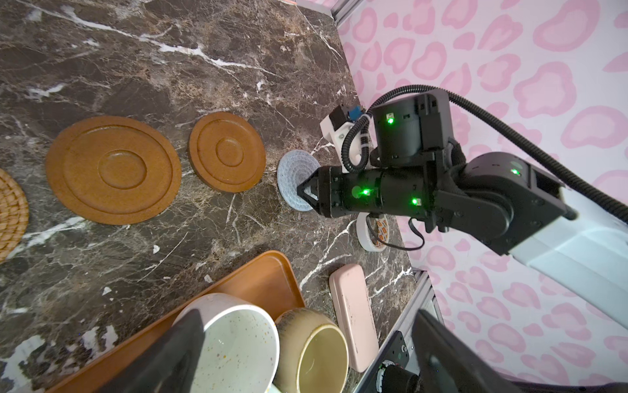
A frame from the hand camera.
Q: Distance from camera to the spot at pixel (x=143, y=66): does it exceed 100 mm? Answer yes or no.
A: yes
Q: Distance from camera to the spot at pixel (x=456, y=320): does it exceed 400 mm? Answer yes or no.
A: yes
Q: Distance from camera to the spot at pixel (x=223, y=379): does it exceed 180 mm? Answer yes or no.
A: yes
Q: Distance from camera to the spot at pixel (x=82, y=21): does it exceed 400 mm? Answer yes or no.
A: no
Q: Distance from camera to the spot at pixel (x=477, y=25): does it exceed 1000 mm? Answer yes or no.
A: no
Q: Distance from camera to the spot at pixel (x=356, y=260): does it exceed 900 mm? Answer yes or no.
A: no
